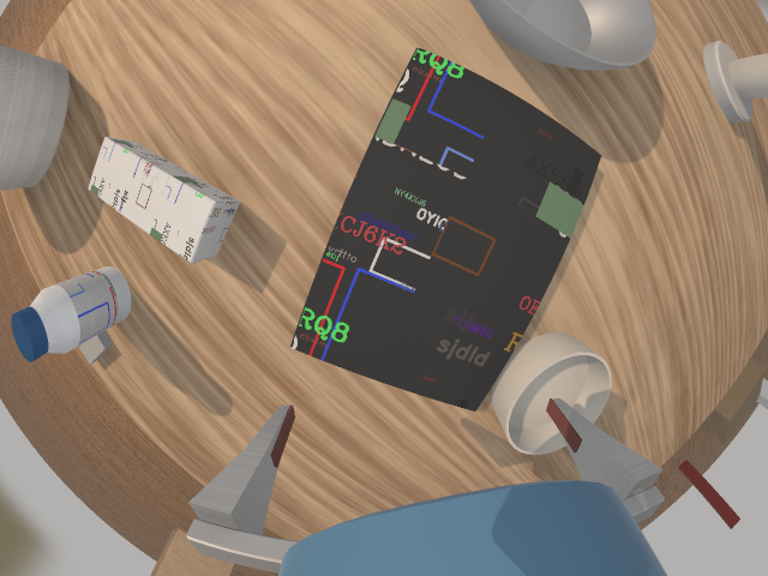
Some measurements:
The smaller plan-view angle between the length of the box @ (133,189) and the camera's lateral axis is 31 deg.
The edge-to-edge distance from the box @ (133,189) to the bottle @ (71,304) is 5.5 cm.
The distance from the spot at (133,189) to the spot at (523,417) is 29.3 cm.
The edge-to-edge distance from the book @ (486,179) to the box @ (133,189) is 5.8 cm.
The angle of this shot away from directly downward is 15 deg.
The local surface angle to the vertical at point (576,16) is 90 deg.
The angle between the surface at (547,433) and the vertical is 2 deg.
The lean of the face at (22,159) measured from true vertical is 0 deg.
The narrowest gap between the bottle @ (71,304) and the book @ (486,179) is 13.3 cm.
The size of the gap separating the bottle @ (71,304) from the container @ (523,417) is 26.6 cm.
